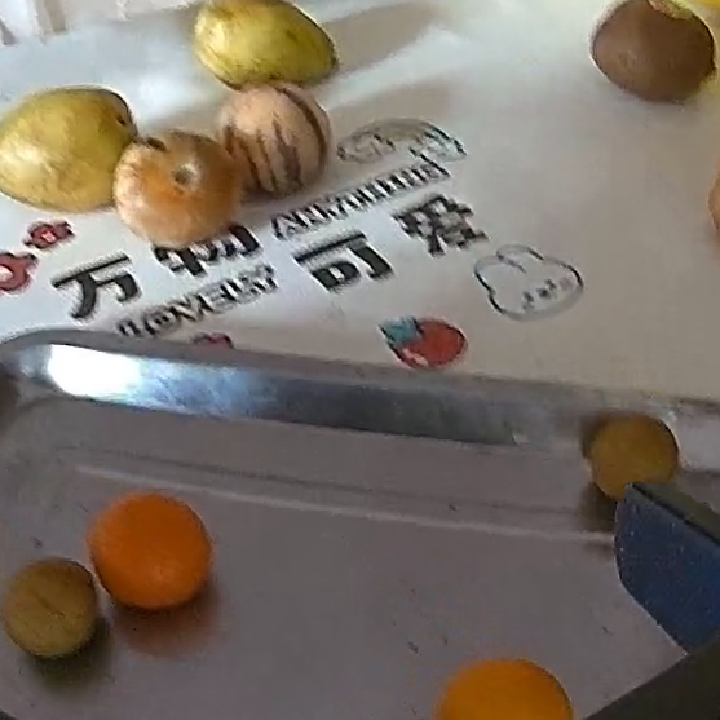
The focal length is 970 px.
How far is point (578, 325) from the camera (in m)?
0.354
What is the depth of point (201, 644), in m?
0.258
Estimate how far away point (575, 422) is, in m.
0.304
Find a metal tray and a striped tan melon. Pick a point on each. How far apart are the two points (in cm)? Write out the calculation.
Metal tray: at (403, 528), depth ≈ 28.8 cm
Striped tan melon: at (274, 126), depth ≈ 41.0 cm
Offset across the image ≈ 14.5 cm
Depth offset = 41.0 − 28.8 = 12.2 cm
Straight-line distance = √(offset across the image² + depth offset²) = √(14.5² + 12.2²) = 18.9 cm
